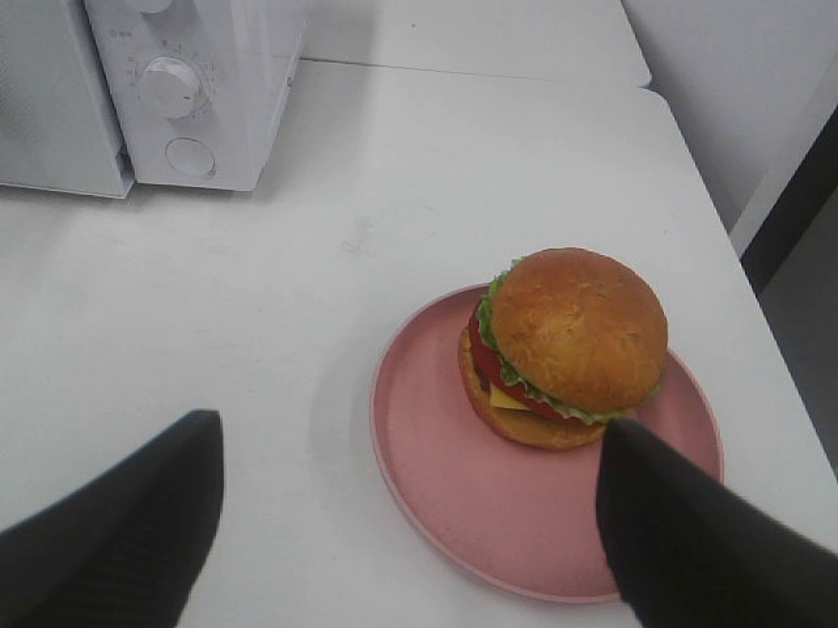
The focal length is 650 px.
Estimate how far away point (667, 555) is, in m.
0.10
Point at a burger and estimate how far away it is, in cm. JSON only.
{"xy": [563, 340], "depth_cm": 32.7}
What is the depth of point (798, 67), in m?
0.53
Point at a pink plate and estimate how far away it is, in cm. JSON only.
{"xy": [504, 506], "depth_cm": 34.9}
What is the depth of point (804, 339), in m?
1.02
